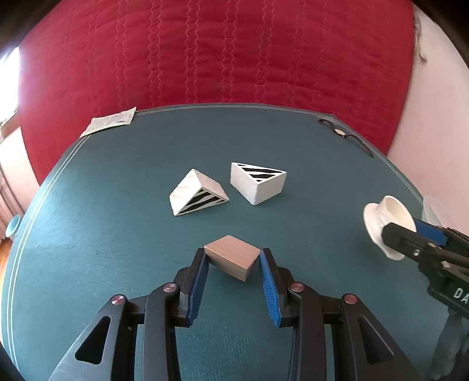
<question>To end up at the plain wooden block at column 233, row 256, should the paper slip be nudged left or right? Format: JSON</question>
<answer>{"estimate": "right"}</answer>
<question>Quick one: the plain wooden block at column 233, row 256 narrower than 2 inches? Format: JSON</question>
<answer>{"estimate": true}</answer>
<question>Regarding the picture, is the plain wooden block at column 233, row 256 down or up from the paper slip? Format: JSON</question>
<answer>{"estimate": "down"}</answer>
<question>Moving the paper slip so it sits at the plain wooden block at column 233, row 256: farther from the camera, or closer to the camera? Format: JSON</question>
<answer>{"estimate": "closer"}</answer>
